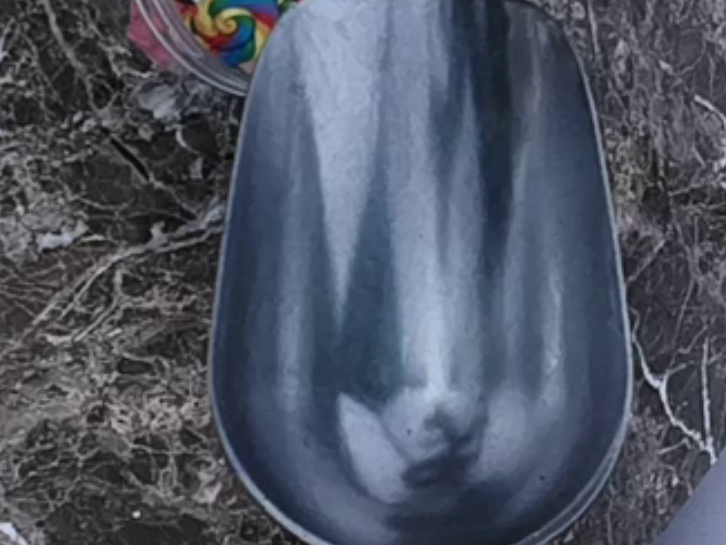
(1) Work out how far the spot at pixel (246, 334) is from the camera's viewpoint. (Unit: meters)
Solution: 0.109 meters
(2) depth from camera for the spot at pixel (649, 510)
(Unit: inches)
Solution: 17.8 inches
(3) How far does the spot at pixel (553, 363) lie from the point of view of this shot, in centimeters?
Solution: 10.9 centimeters
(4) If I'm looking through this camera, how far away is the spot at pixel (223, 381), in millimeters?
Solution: 103 millimeters
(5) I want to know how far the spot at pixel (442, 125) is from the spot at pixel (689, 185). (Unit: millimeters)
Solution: 302 millimeters
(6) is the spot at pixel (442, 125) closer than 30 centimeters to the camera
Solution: yes
